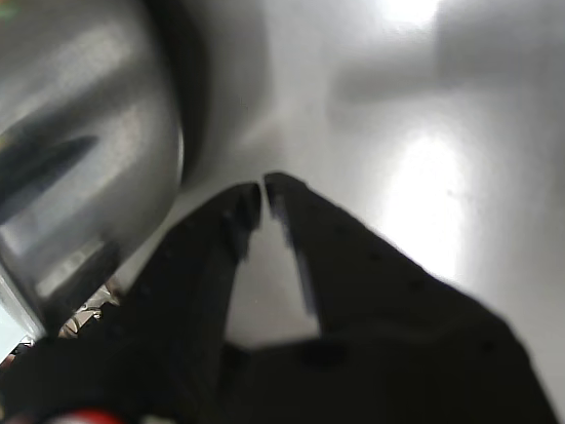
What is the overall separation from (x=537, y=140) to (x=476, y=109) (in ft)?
0.065

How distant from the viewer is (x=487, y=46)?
9.7 centimetres

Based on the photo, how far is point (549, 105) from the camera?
96mm

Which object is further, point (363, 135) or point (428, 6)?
point (363, 135)

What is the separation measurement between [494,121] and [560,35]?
34 millimetres

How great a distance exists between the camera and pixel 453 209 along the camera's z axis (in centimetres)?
13.7

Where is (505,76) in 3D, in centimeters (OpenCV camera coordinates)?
(5.8, -3.6, 9.9)

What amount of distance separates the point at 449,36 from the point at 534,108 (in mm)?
30

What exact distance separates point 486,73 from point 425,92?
0.020 meters

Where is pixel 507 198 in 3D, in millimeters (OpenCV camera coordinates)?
(69, -5, 122)

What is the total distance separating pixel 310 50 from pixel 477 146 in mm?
58

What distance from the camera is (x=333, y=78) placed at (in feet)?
0.434

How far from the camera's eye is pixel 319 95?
0.140 m

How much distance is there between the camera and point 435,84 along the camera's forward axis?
0.114 m

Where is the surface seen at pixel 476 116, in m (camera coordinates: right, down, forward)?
(0.054, -0.027, 0.112)

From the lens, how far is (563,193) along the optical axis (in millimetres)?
107

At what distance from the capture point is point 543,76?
9.2 cm

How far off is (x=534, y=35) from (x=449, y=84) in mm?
31

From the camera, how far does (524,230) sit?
0.406 ft

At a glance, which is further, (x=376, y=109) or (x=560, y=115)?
(x=376, y=109)
